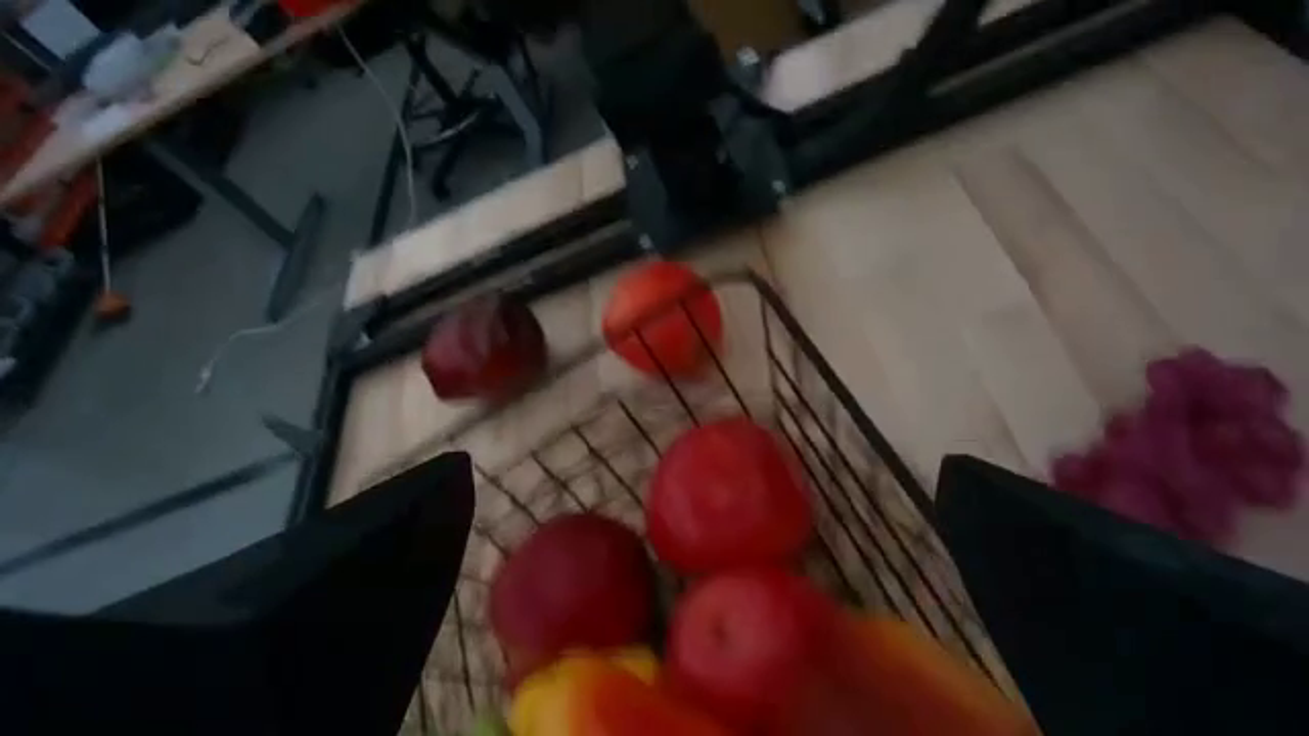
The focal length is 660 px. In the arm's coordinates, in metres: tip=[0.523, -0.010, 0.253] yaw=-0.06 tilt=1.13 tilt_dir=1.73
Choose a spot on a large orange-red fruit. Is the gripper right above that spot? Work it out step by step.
Large orange-red fruit: at (661, 299)
Going straight down, the gripper lands at: (867, 687)
Offset right in the image ≈ -0.082 m
Offset up in the image ≈ 0.246 m
Image right, in the arm's axes = (cos(yaw), sin(yaw)) = (cos(-0.06), sin(-0.06)) = (0.998, -0.060)
Image up, in the arm's axes = (-sin(yaw), cos(yaw)) = (0.060, 0.998)
Move = offset right · image right + offset up · image up = -0.082 · (0.998, -0.060) + 0.246 · (0.060, 0.998) = (-0.067, 0.250) m
New position = tip + move = (0.523, -0.010) + (-0.067, 0.250) = (0.456, 0.240) m
Length of the move = √((-0.067)² + 0.250²) = 0.259 m
Lined up (within 0.02 m)? 0.259 ≥ 0.02, so no
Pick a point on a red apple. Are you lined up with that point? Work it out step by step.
Red apple: at (483, 350)
Going straight down, the gripper lands at: (867, 687)
Offset right in the image ≈ -0.222 m
Offset up in the image ≈ 0.264 m
Image right, in the arm's axes = (cos(yaw), sin(yaw)) = (cos(-0.06), sin(-0.06)) = (0.998, -0.060)
Image up, in the arm's axes = (-sin(yaw), cos(yaw)) = (0.060, 0.998)
Move = offset right · image right + offset up · image up = -0.222 · (0.998, -0.060) + 0.264 · (0.060, 0.998) = (-0.206, 0.277) m
New position = tip + move = (0.523, -0.010) + (-0.206, 0.277) = (0.317, 0.267) m
Length of the move = √((-0.206)² + 0.277²) = 0.345 m
Lined up (within 0.02 m)? 0.345 ≥ 0.02, so no
